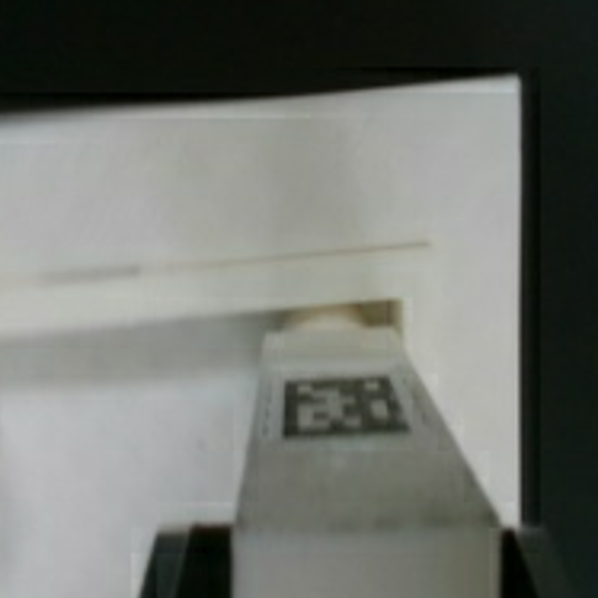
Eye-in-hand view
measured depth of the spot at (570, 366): 14.4 cm
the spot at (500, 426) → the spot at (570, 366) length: 4.0 cm
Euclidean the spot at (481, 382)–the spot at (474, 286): 1.3 cm
